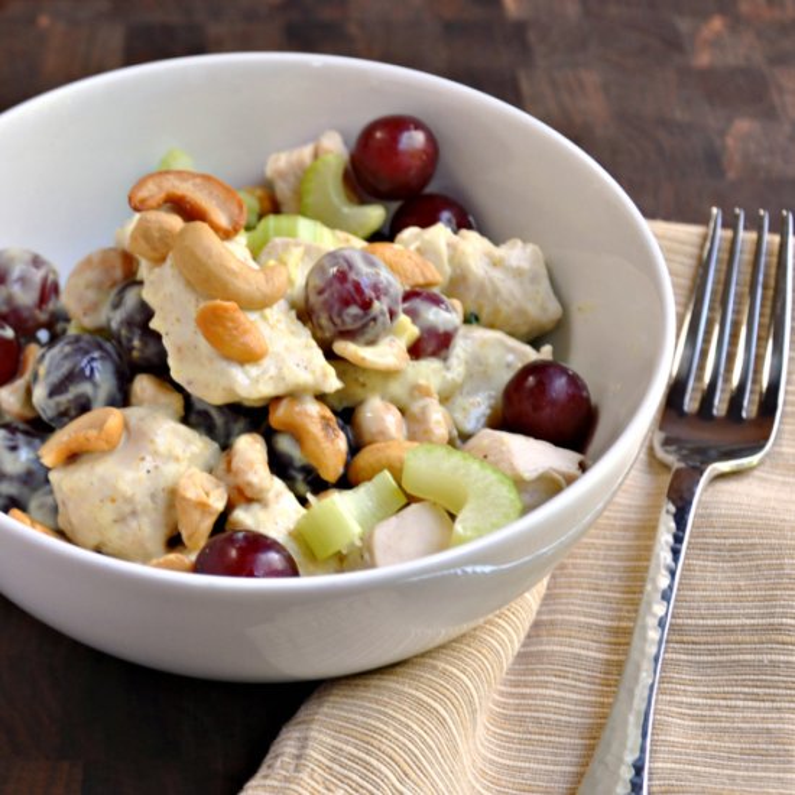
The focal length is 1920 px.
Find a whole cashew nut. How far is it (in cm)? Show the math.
Pixel: (226, 271)
Opposite edges: (174, 243), (279, 298)
Apparent span = √((279 − 174)² + (298 − 243)²) = 119 px
Physical span ≈ 2.5 cm
Distance = focal length × physical span / apparent span = 1920 × 2.5 / 119 = 40.3 cm
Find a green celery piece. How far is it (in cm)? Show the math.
Pixel: (461, 489)
Opposite edges: (406, 456), (513, 519)
Apparent span = √((513 − 406)² + (519 − 456)²) = 124 px
Physical span ≈ 2.6 cm
Distance = focal length × physical span / apparent span = 1920 × 2.6 / 124 = 40.3 cm
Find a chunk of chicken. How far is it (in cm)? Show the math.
Pixel: (130, 486)
Opposite edges: (74, 541), (190, 428)
Apparent span = √((190 − 74)² + (541 − 428)²) = 162 px
Physical span ≈ 3.4 cm
Distance = focal length × physical span / apparent span = 1920 × 3.4 / 162 = 40.3 cm
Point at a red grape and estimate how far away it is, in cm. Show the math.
Pixel: (245, 555)
Opposite edges: (198, 554), (294, 560)
Apparent span = √((294 − 198)² + (560 − 554)²) = 96 px
Physical span ≈ 1.9 cm
Distance = focal length × physical span / apparent span = 1920 × 1.9 / 96 = 38.0 cm
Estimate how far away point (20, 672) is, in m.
0.414
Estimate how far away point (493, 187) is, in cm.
48.9
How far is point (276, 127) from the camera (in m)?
0.504
